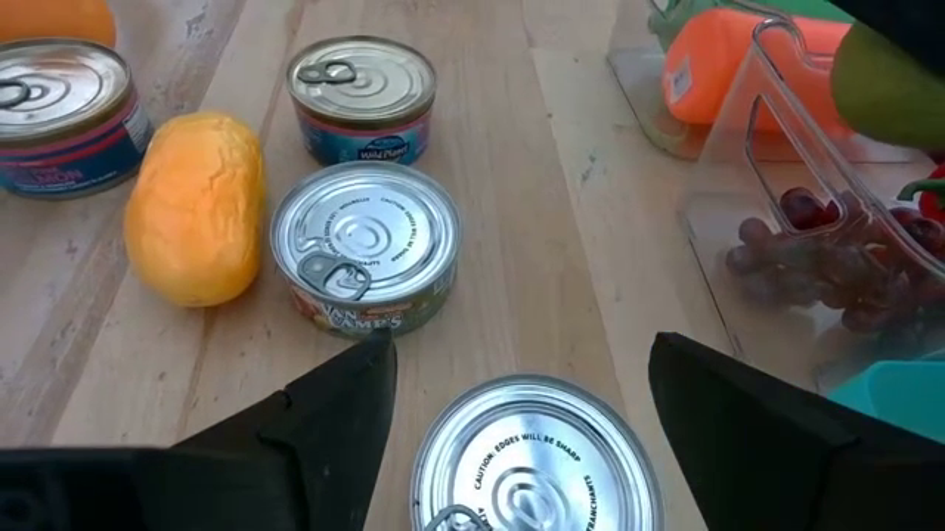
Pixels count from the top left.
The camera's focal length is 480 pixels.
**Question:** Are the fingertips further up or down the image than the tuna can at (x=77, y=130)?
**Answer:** In the image, the fingertips appear further down.

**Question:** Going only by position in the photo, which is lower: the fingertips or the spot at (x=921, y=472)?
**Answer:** The spot at (x=921, y=472) is lower in the photo.

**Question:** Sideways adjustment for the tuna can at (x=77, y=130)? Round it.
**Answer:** I'd say 8in left.

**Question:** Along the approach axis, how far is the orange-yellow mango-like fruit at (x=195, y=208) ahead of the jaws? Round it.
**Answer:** The orange-yellow mango-like fruit at (x=195, y=208) is 4in ahead.

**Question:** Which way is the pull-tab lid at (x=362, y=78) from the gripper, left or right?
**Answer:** Easy: left.

